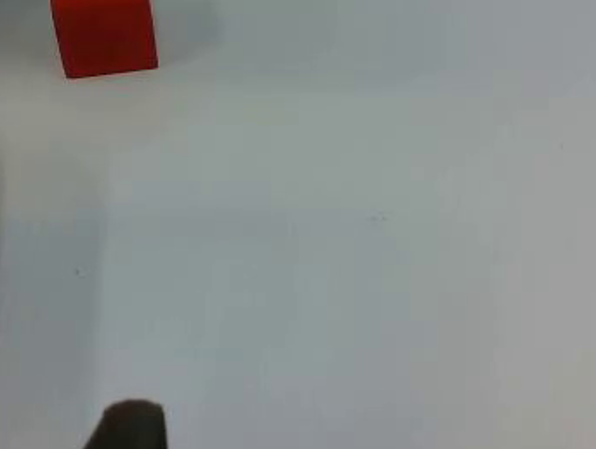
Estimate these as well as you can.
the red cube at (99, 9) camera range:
51.4 centimetres
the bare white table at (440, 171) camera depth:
51.1 centimetres
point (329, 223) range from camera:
49.1 centimetres
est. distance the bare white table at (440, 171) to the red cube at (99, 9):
18.4 centimetres
